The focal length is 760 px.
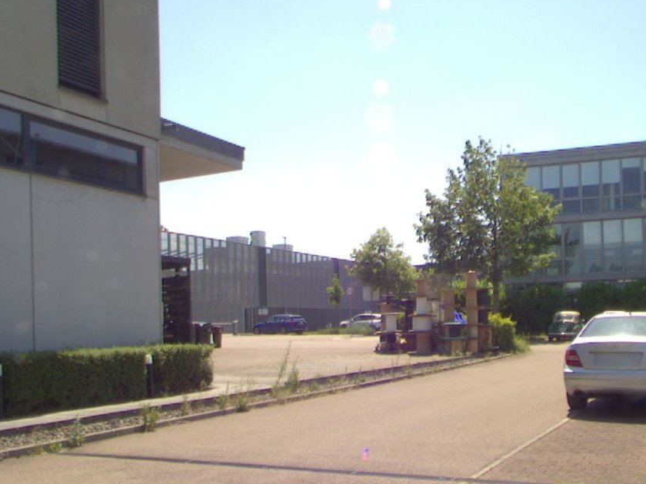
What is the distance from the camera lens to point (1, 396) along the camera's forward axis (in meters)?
10.4

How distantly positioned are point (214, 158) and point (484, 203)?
23649 mm

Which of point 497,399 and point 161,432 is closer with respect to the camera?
point 161,432

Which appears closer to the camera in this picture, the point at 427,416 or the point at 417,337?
the point at 427,416

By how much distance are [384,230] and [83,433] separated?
41.2 m

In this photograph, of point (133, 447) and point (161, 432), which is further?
point (161, 432)

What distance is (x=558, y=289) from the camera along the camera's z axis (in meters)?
43.1

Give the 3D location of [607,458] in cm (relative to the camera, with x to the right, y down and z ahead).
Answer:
(287, 208, 729)

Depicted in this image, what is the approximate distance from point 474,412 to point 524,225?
31.1 m

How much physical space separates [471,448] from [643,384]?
10.7 feet

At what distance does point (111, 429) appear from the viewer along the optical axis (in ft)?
33.1

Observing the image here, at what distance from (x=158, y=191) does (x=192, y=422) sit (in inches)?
220

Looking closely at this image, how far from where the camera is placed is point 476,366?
75.1 feet

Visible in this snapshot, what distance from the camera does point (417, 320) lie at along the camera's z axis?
89.0 ft

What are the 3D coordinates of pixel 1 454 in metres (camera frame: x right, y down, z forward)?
(-3.60, 2.30, 8.51)

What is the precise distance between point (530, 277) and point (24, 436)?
137 feet

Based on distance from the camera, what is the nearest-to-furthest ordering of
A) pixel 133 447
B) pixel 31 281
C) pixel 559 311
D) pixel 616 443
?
1. pixel 616 443
2. pixel 133 447
3. pixel 31 281
4. pixel 559 311

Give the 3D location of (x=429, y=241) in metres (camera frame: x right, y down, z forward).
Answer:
(6.06, 0.01, 42.64)

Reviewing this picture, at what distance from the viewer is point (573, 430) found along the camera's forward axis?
918cm

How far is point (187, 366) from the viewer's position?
45.1ft

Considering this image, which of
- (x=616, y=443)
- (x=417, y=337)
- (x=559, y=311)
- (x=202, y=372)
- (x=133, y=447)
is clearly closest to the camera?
(x=616, y=443)

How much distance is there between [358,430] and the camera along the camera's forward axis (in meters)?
9.78

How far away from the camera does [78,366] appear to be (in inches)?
455
